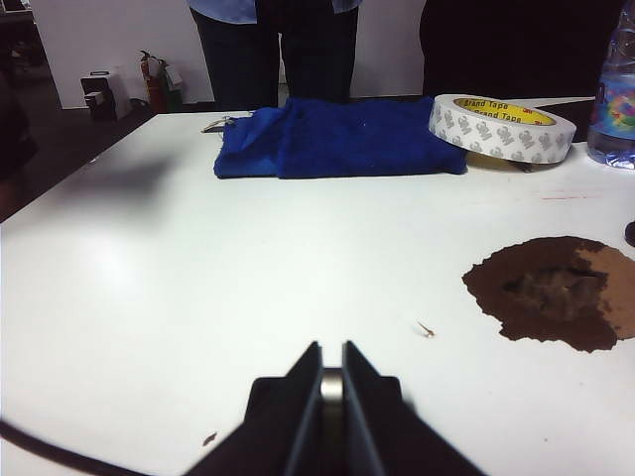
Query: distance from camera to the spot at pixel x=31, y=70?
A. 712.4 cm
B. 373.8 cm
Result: B
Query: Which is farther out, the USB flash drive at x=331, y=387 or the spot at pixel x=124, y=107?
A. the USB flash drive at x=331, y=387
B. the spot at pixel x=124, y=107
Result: B
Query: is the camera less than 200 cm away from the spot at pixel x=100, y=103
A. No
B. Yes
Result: A
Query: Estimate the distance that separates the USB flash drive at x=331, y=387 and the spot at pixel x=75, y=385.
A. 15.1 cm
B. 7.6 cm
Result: A
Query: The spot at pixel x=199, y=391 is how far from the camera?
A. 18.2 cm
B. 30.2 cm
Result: A
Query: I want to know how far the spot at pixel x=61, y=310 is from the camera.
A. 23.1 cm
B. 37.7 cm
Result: A
